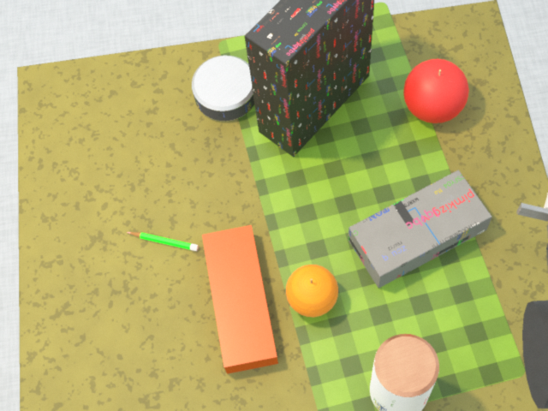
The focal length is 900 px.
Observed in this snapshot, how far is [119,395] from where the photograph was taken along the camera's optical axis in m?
1.04

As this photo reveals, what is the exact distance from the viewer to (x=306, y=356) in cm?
104.9

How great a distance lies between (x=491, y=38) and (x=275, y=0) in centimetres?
105.4

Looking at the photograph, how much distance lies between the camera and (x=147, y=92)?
3.983 ft

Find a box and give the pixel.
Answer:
(306, 65)

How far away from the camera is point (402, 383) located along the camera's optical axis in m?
0.91

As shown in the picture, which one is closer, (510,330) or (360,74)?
(510,330)

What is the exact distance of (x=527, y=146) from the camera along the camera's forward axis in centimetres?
114.7

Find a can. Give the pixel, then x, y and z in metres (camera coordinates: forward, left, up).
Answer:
[223, 88], at (1.167, 0.065, 0.152)

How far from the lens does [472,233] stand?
1081 millimetres

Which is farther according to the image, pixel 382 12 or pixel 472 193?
pixel 382 12

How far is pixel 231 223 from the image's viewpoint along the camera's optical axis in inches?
44.34

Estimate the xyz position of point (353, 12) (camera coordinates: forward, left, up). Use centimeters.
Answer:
(102.5, -9.0, 22.0)

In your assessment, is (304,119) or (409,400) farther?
(304,119)

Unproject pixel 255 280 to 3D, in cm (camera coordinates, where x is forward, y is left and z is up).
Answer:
(106.0, 2.2, -8.8)

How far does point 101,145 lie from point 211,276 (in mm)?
253

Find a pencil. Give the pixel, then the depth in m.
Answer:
(165, 241), 1.113 m

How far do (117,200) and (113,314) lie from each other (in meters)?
0.15

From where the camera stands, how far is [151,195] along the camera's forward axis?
3.768 feet

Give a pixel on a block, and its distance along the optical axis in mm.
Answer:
[239, 300], 1051 mm

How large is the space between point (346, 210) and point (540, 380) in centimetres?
40.5
